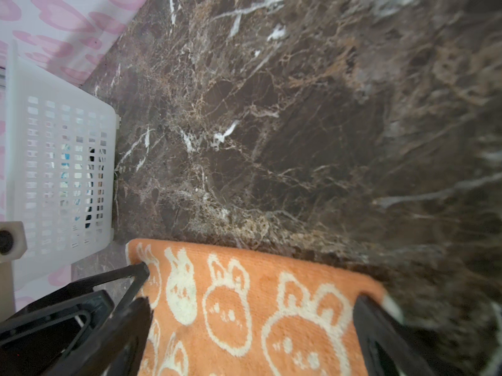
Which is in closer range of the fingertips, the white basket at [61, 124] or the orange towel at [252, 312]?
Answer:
orange towel
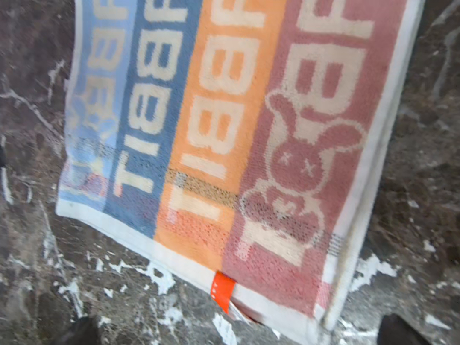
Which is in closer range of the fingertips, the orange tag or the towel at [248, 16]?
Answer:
orange tag
